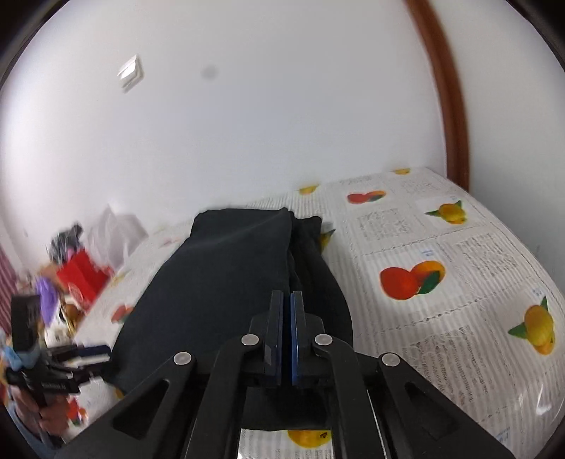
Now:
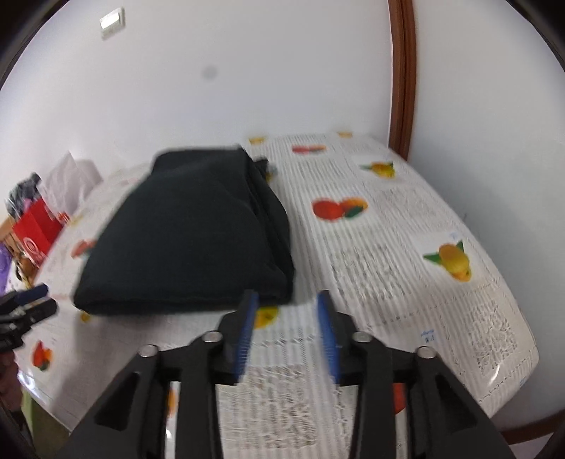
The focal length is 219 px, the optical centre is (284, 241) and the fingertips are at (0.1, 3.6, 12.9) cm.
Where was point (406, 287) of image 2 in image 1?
[489, 382]
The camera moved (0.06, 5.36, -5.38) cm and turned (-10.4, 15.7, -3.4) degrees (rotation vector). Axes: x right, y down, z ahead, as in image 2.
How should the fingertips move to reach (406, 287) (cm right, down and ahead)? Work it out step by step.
Same point in image 1: (489, 382)
Lens distortion: too large to triangulate
Estimated depth ≈ 20.3 cm
Right of the camera ≈ 12.8 cm
Down from the camera ≈ 4.9 cm
Offset = (right, down, depth) - fingertips = (12.8, 4.9, 20.3) - (0.1, 3.6, 12.9) = (12.7, 1.3, 7.4) cm
Would the fingertips close on that exact spot? no
